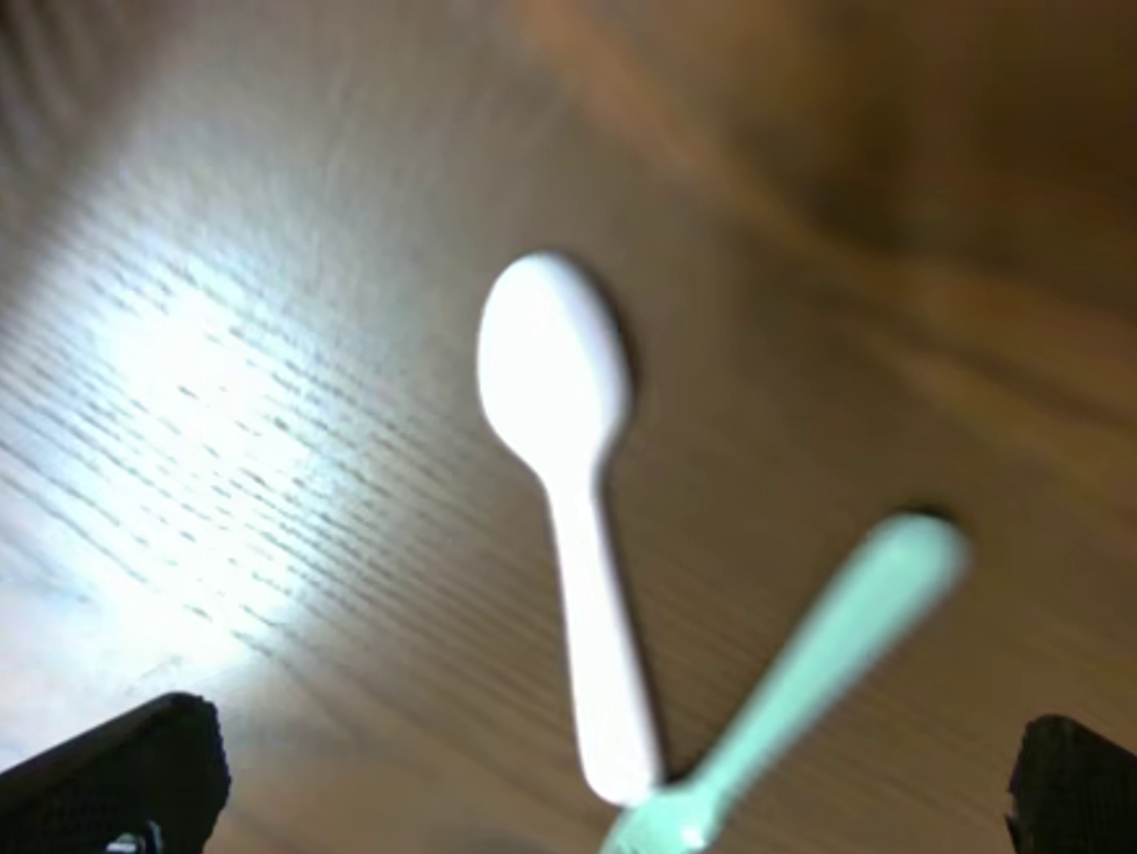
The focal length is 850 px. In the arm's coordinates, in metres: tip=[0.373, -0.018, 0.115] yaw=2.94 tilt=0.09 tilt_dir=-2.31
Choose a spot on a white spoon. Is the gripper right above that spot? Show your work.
White spoon: pixel (551, 351)
Where the gripper would land: (590, 434)
Gap right in the image: about -0.009 m
Gap up in the image: about 0.022 m
Image right, in the arm's axes = (cos(yaw), sin(yaw)) = (cos(2.94), sin(2.94)) = (-0.980, 0.200)
Image up, in the arm's axes = (-sin(yaw), cos(yaw)) = (-0.200, -0.980)
Move = gap right * image right + gap up * image up = -0.009 * (-0.980, 0.200) + 0.022 * (-0.200, -0.980) = (0.004, -0.023) m
Target = tip + move = (0.373, -0.018) + (0.004, -0.023) = (0.377, -0.041) m
Distance to move = sqrt(0.004^2 + (-0.023)^2) = 0.023 m
Lined up (within 0.02 m)? 0.023 >= 0.02, so no
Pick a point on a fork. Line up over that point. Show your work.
Fork: pixel (904, 567)
Where the gripper would land: (590, 434)
Gap right in the image: about 0.084 m
Gap up in the image: about -0.037 m
Image right, in the arm's axes = (cos(yaw), sin(yaw)) = (cos(2.94), sin(2.94)) = (-0.980, 0.200)
Image up, in the arm's axes = (-sin(yaw), cos(yaw)) = (-0.200, -0.980)
Move = gap right * image right + gap up * image up = 0.084 * (-0.980, 0.200) + (-0.037) * (-0.200, -0.980) = (-0.075, 0.053) m
Target = tip + move = (0.373, -0.018) + (-0.075, 0.053) = (0.298, 0.035) m
Distance to move = sqrt((-0.075)^2 + 0.053^2) = 0.092 m
Already lined up (within 0.02 m)? 0.092 >= 0.02, so no
